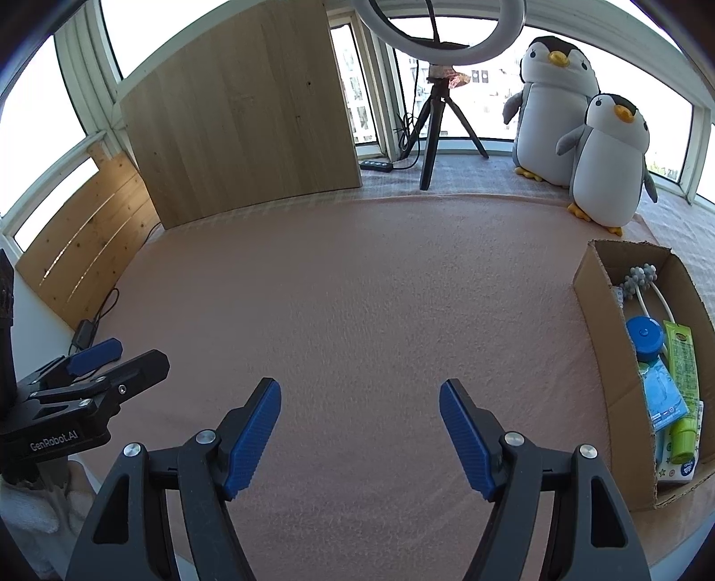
Please report the distance between the lens and the point at [181, 229]. (in inches) 22.0
Guess how far the point at [343, 131] is from the lens. (in inches) 15.2
Along the viewing direction, how far away is the point at [302, 392], in inches? 9.8
How far does the point at [456, 462] lie from the point of view of this shot, in inches? 7.2
Tell me how far into the scene the point at [455, 330] sits, measured from the camera. (in inches) 9.9
